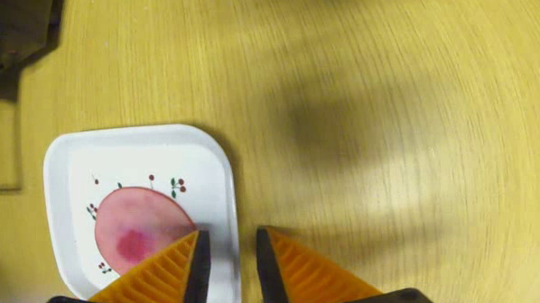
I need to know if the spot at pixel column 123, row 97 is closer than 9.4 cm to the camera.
No.

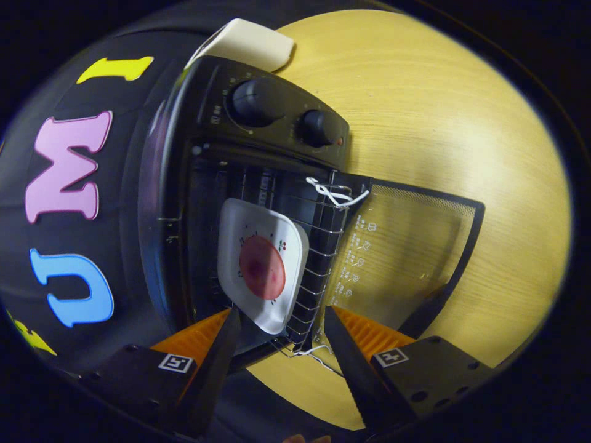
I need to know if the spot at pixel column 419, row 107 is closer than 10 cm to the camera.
No.

